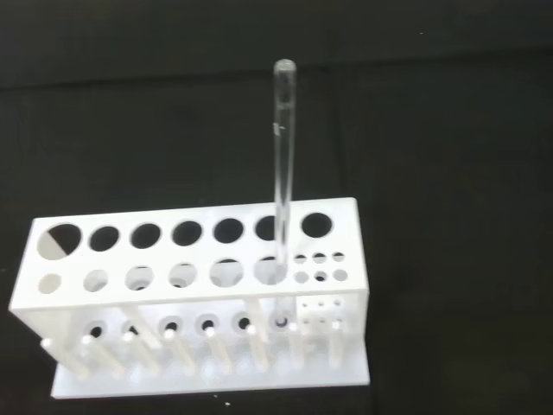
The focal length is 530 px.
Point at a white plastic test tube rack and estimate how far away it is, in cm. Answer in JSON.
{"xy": [116, 328], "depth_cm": 41.4}
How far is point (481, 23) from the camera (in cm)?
60.9
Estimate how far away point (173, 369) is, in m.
0.390
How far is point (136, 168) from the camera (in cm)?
51.7
